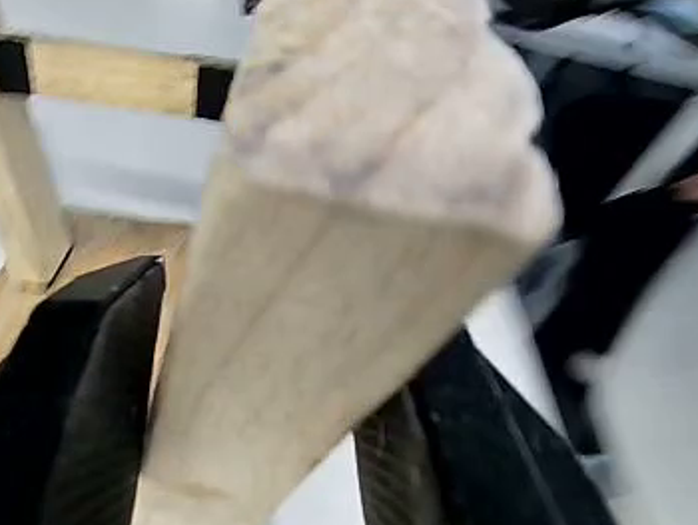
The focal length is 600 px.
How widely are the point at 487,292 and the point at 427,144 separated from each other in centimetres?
1.5

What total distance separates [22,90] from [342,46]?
18.3 cm

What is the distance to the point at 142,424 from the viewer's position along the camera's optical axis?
0.080 metres

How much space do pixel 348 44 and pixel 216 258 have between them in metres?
0.025

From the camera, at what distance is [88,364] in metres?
0.062

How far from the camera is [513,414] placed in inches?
2.52

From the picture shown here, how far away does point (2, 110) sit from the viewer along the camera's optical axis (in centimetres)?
20.3

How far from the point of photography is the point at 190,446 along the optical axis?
7.9cm

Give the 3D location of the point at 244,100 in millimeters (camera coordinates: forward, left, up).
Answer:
(54, 10, 15)

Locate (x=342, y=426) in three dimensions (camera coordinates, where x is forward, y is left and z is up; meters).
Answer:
(0.071, 0.001, -0.019)

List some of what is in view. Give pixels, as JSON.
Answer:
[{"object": "crossbar", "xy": [118, 76]}]

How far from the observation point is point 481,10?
0.068m

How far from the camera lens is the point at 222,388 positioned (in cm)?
6.8

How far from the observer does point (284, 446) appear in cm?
7.7
